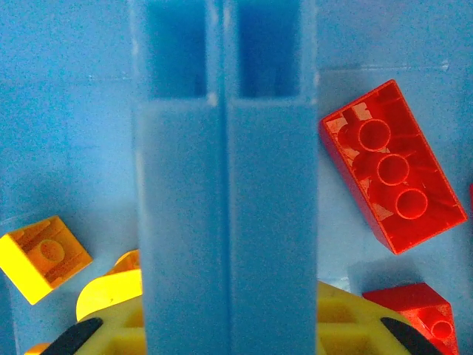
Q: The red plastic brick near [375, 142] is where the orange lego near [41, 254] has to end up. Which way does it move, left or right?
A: right
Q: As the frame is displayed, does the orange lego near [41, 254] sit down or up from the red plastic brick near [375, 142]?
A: down
